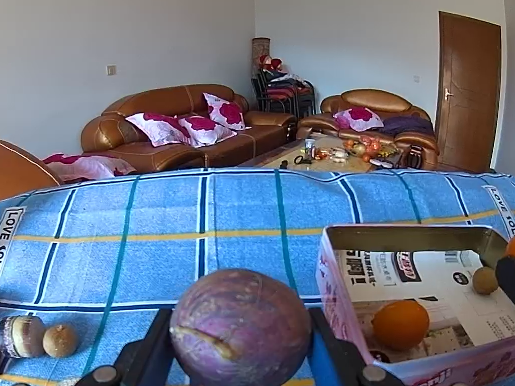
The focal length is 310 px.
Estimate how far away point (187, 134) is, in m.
2.277
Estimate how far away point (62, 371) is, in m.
0.178
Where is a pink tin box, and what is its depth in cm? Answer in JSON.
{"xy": [428, 238], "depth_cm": 26.1}
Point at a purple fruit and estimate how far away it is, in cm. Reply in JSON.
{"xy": [238, 324], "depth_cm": 8.7}
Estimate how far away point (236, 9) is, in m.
3.347
